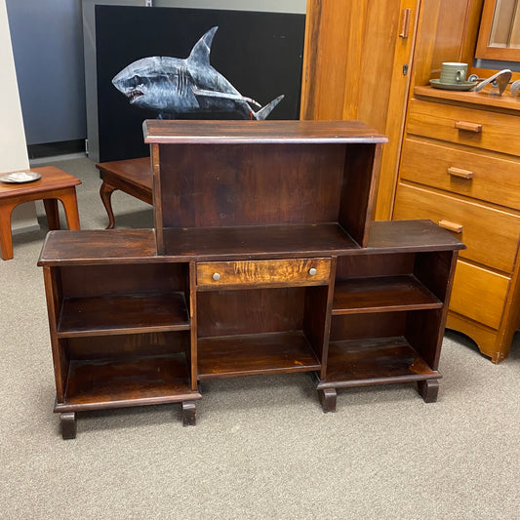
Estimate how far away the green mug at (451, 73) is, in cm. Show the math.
Edge pixels: (440, 73), (466, 73)
Actual span ~ 11.4 cm
Span in the image = 466 - 440 = 26 px
Focal length ~ 580 px
Depth = focal length * actual span / span in the image = 580 * 11.4 / 26 = 254.3 cm
